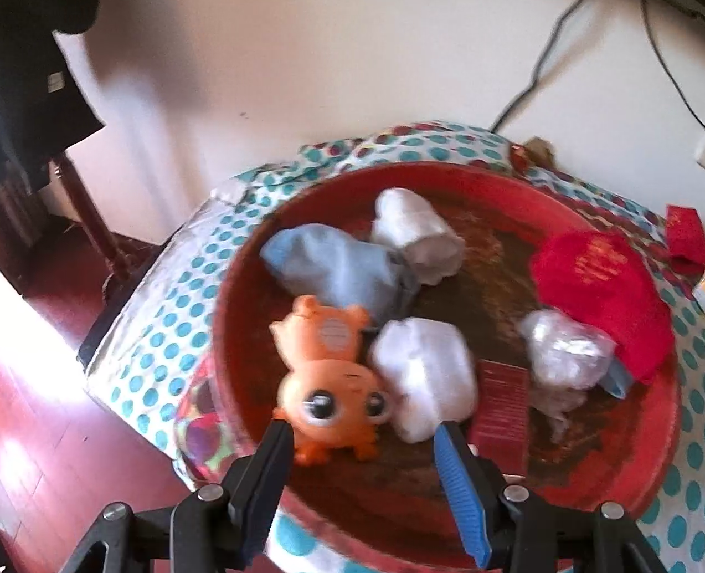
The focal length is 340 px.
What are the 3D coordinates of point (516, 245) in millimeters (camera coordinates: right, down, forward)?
(147, -40, 280)

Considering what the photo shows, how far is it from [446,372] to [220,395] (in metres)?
0.11

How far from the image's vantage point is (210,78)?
0.53m

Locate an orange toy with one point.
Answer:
[327, 391]

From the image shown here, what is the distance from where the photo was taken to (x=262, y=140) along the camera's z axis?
23.80 inches

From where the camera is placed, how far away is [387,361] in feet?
0.55

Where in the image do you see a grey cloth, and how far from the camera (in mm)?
(338, 269), 208 mm

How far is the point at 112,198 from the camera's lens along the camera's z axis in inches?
40.75

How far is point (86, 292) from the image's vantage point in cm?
111.6

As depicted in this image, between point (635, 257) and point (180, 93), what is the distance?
80.2cm

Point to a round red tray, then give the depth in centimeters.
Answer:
(640, 452), 13.8 centimeters

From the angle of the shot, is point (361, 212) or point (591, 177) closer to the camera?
point (361, 212)

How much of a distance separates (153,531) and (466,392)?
0.14 m

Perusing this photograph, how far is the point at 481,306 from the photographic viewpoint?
23.4 centimetres

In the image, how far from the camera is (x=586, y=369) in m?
0.15

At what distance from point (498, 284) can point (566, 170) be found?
0.949 ft

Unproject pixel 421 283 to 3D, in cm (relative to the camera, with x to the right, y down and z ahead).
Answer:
(4.8, -0.3, 23.5)

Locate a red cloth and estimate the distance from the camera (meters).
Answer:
[604, 285], 0.150 meters

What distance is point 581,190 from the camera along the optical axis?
1.189 ft

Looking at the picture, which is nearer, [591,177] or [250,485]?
[250,485]

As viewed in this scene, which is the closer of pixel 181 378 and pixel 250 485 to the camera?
pixel 250 485
